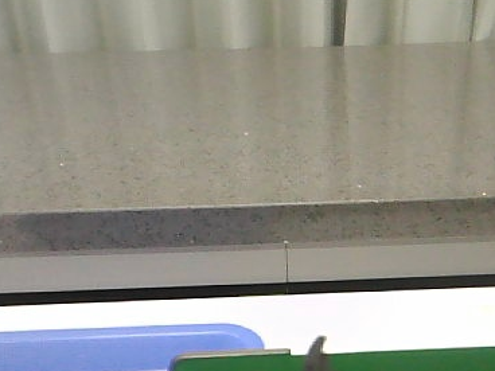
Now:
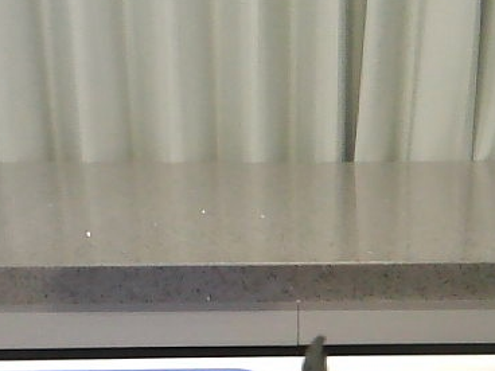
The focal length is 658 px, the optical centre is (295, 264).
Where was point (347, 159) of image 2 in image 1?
[336, 41]
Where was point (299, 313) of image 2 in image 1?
[287, 252]
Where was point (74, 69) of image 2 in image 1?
out of view
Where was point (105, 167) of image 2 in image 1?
[75, 60]
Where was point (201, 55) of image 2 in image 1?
out of view
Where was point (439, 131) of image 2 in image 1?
[436, 10]
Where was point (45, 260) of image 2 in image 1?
[17, 205]
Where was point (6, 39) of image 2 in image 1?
out of view
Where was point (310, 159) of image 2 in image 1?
[296, 45]
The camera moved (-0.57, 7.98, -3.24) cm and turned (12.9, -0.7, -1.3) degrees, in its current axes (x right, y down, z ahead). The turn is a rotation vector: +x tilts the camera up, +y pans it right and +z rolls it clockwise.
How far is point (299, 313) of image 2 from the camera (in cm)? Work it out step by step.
Same point in image 1: (287, 252)
Lens distortion: small
Without the rotation = (287, 252) rotated by (-12.9, 0.7, 1.3) degrees = (294, 402)
Shift in y = 402 - 313 = 89 px
Pixels from centre = 402 - 264 = 138 px
Depth = (focal length * move down - pixels from centre * move ahead) / shift = (658 * 7.98 - 138 * (-3.24)) / 89 = (5250.84 - (-447.12)) / 89 = 5697.96 / 89 = 64.0 cm
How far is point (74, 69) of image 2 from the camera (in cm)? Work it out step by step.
Same point in image 1: out of view, so can't triangulate
Estimated depth: about 114.1 cm
